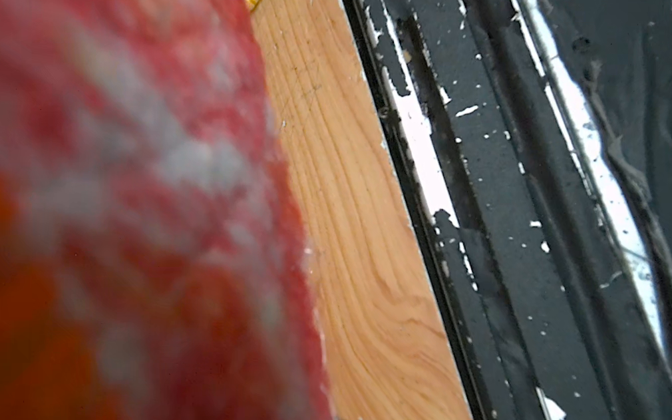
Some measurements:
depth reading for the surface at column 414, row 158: 187 millimetres.
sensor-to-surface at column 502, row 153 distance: 183 millimetres.
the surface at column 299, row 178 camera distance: 187 millimetres.
